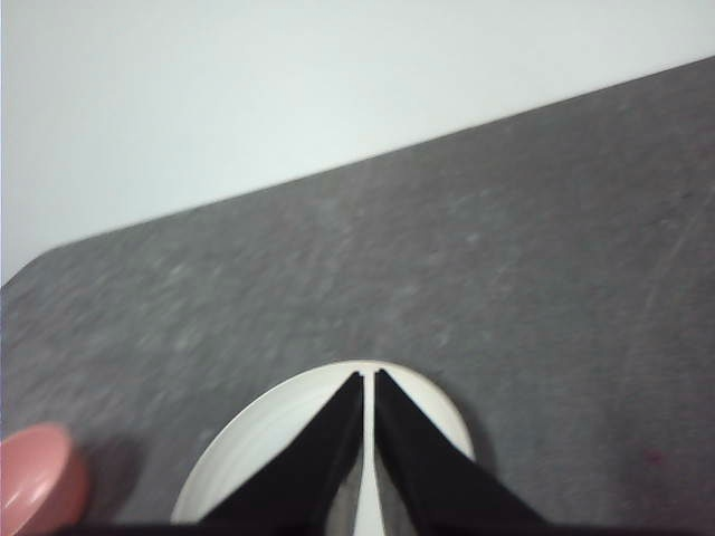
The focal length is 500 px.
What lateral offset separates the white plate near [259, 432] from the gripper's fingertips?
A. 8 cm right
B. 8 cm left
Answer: B
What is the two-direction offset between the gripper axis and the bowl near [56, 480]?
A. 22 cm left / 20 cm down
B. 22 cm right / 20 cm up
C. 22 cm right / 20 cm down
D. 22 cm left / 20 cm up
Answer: A
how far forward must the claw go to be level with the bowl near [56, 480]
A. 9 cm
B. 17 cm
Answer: B
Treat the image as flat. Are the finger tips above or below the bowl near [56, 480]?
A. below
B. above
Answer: B
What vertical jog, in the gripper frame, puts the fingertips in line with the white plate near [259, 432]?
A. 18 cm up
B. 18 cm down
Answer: B
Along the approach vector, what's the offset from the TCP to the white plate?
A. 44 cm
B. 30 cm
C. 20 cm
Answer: C
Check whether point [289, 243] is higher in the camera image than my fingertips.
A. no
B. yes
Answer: B
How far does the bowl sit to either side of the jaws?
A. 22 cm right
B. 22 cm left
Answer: B
